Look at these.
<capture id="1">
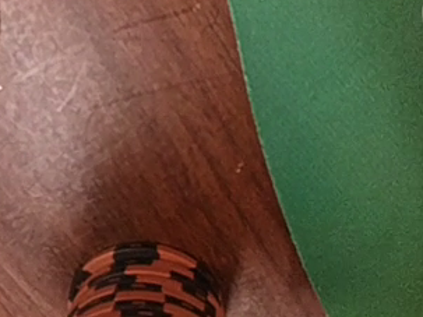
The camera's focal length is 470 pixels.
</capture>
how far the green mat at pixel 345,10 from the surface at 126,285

Somewhere around 7.5 centimetres.

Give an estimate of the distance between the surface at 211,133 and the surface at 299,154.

It comes to 2.0 centimetres.

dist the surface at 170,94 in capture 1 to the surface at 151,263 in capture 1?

About 3.9 centimetres, straight-line.

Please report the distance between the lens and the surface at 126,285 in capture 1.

Around 9.9 centimetres.

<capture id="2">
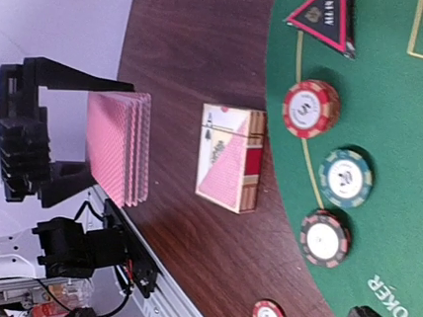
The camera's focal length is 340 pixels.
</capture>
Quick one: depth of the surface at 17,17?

The surface at 17,17 sits about 46.1 centimetres away.

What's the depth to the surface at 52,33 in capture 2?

50.6 centimetres from the camera.

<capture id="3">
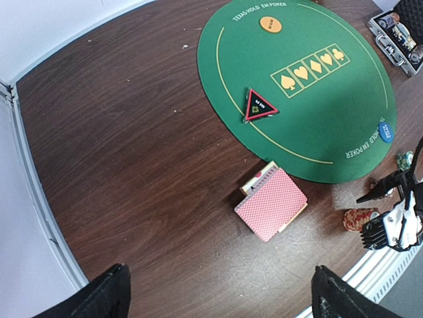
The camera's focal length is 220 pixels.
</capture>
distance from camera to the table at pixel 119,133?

About 34.2 centimetres.

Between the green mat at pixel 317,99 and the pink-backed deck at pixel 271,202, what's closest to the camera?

The pink-backed deck is nearer the lens.

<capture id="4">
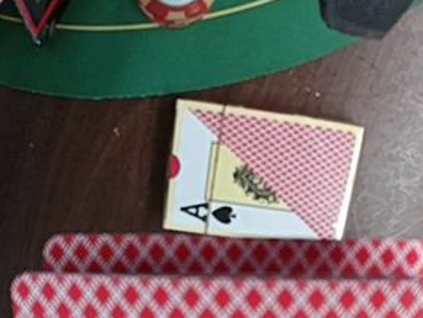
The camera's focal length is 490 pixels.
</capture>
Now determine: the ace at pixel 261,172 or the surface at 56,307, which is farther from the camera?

The ace at pixel 261,172 is the more distant one.

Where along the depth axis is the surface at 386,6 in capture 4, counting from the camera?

10.3 centimetres or so.

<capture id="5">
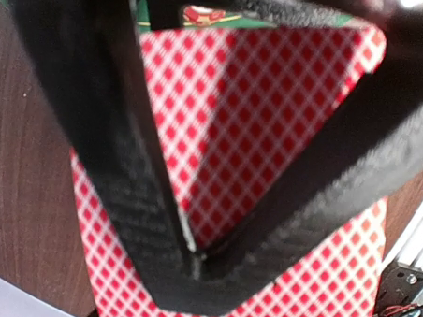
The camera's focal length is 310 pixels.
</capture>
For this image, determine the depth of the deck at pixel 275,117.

It's roughly 5.0 centimetres from the lens.

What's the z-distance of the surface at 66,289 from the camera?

34.9 centimetres or so.

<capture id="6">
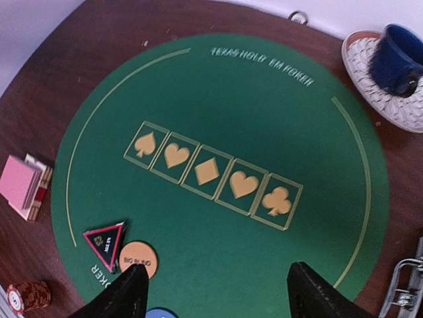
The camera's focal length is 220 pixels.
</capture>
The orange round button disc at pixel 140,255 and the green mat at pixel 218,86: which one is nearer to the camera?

The orange round button disc, it seems.

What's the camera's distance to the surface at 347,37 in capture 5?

About 4.6 centimetres from the camera.

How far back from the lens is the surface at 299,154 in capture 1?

The camera is 10.4 centimetres from the surface at 299,154 in capture 1.

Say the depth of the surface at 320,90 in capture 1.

10.0 centimetres from the camera.

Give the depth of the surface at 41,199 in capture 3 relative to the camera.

The camera is 30.8 centimetres from the surface at 41,199 in capture 3.

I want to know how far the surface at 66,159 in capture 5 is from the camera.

Its depth is about 28.5 centimetres.

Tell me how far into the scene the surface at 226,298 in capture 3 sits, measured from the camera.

The camera is 30.9 centimetres from the surface at 226,298 in capture 3.

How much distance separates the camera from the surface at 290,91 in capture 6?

Around 29.9 centimetres.

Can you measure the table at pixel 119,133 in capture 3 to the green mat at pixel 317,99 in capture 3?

About 36.6 centimetres apart.

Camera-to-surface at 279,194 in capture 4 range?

Roughly 23.7 centimetres from the viewpoint.

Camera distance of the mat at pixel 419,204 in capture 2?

That's 18.0 centimetres.

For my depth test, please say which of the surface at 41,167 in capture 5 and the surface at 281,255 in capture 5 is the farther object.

The surface at 41,167 in capture 5.

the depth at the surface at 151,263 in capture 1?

The camera is 10.8 centimetres from the surface at 151,263 in capture 1.

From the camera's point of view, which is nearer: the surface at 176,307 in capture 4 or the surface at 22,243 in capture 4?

Pretty sure it's the surface at 176,307 in capture 4.

